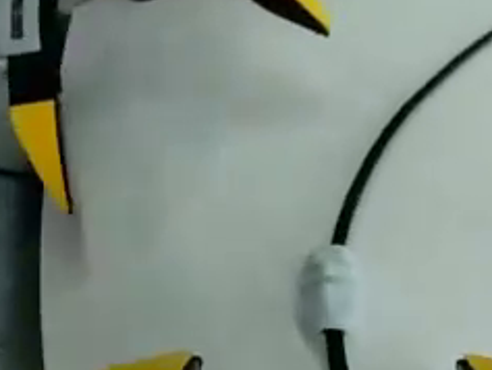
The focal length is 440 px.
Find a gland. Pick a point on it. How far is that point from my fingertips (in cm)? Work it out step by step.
Where the fingertips would meet: pixel (322, 347), depth ≈ 12.5 cm
Gland: pixel (324, 289), depth ≈ 15.8 cm
Ahead = object depth - fingertip depth = 15.8 - 12.5 = 3.3 cm
Right of the fingertips ≈ 0.2 cm
Down from the fingertips ≈ -0.8 cm
Straight-line distance = √(ahead² + right² + down²) = √(3.3² + 0.2² + (-0.8)²) = 3.4 cm
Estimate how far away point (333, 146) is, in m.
0.23
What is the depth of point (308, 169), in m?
0.22
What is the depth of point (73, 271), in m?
0.19
